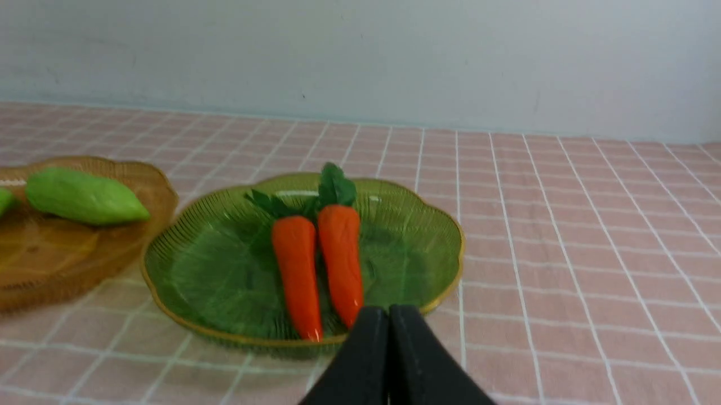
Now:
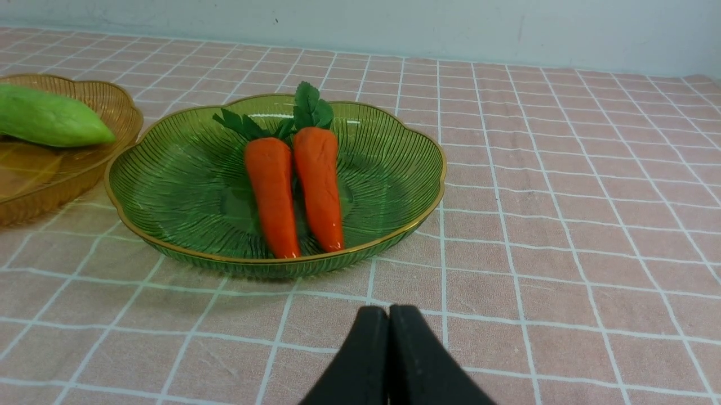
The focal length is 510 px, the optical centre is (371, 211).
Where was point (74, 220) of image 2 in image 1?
[109, 296]
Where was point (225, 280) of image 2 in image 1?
[250, 357]
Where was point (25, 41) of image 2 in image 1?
[69, 118]
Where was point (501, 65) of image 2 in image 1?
[517, 135]
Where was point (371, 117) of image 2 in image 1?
[392, 193]
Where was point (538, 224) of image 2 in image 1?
[556, 299]
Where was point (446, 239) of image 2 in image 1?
[465, 315]
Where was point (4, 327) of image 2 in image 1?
[42, 404]
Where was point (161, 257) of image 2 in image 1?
[189, 335]
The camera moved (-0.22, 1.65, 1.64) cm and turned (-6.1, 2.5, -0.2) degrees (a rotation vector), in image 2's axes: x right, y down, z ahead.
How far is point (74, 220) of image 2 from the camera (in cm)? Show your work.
In image 1: (109, 296)
Lens distortion: small
With the camera's turn undone = (109, 296) rotated by (6.1, -2.5, 0.2) degrees = (83, 241)
Parallax in y = 241 − 220 = 21 px
Pixels from centre = 241 − 211 = 30 px
Depth = (focal length × move down − pixels from centre × move ahead) / parallax = (510 × 1.65 − 30 × 1.64) / 21 = (841.5 − 49.2) / 21 = 792.3 / 21 = 37.7 cm
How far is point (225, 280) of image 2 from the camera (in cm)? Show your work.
In image 1: (250, 357)
Lens distortion: small
With the camera's turn undone = (250, 357) rotated by (6.1, -2.5, 0.2) degrees = (229, 301)
Parallax in y = 301 − 280 = 21 px
Pixels from centre = 301 − 211 = 90 px
Depth = (focal length × move down − pixels from centre × move ahead) / parallax = (510 × 1.65 − 90 × 1.64) / 21 = (841.5 − 147.6) / 21 = 693.9 / 21 = 33.0 cm
